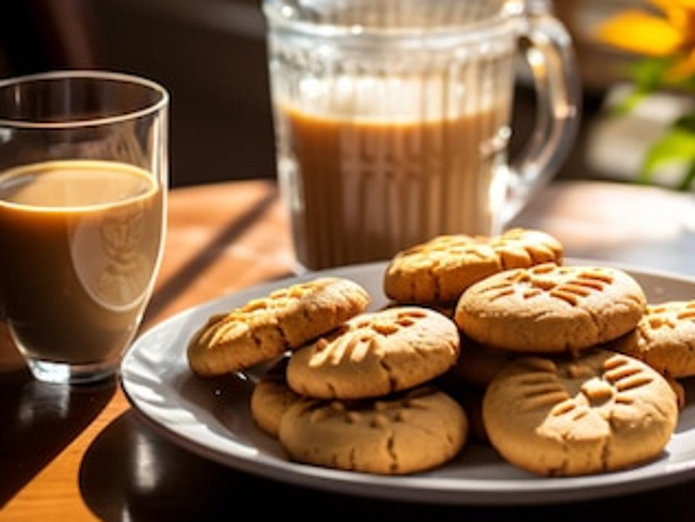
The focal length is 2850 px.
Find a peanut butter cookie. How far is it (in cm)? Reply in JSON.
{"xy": [579, 412], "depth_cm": 84.3}
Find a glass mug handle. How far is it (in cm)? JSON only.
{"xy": [548, 102], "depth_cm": 115.4}
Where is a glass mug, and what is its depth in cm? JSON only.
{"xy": [407, 93], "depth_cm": 110.2}
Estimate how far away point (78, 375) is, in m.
0.97
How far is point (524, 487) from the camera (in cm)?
82.7
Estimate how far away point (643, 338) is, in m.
0.90
